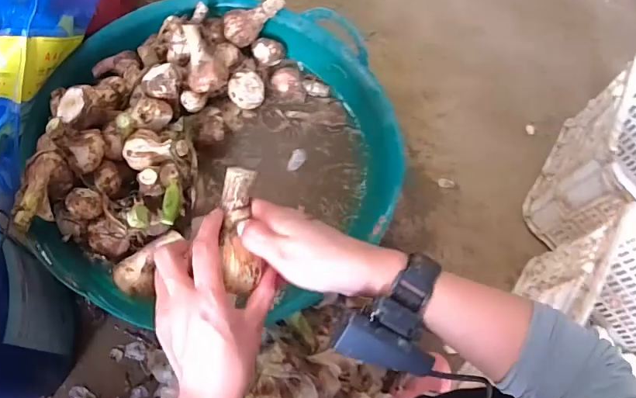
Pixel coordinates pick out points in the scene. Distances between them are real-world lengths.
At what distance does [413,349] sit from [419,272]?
0.05m

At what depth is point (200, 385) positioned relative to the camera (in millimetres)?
314

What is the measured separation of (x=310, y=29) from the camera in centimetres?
74.9

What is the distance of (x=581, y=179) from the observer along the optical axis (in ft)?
2.35

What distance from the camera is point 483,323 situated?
31.3 centimetres

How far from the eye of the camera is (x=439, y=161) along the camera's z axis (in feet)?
3.03

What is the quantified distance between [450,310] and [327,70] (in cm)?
53.9

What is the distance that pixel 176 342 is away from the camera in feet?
1.06

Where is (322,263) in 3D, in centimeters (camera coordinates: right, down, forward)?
(0.3, 4.4, 32.9)

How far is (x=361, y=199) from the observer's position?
70.3 cm

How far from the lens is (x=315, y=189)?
0.72 metres

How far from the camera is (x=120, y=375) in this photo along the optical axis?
0.66m

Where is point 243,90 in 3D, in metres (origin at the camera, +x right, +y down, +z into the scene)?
(-0.109, -0.169, 0.716)

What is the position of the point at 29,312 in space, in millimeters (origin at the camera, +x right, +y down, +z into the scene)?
(-339, 125, 478)
